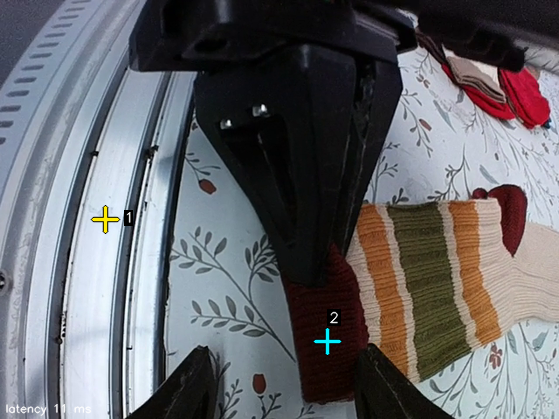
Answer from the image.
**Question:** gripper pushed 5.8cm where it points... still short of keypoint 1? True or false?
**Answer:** false

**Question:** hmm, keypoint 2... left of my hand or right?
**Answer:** For keypoint 2, it's right.

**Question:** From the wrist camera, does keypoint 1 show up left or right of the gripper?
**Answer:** Keypoint 1? left.

